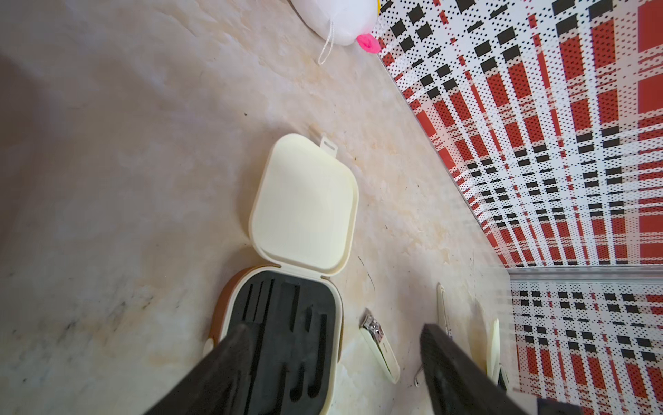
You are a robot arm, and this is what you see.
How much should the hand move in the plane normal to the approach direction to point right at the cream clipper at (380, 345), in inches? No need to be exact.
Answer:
2 inches right and 6 inches down.
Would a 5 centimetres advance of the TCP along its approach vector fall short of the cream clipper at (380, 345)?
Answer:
Yes.
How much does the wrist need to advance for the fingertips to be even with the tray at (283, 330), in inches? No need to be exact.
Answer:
2 inches.
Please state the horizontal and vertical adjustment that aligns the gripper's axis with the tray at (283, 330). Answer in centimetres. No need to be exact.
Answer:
4 centimetres left and 7 centimetres down.
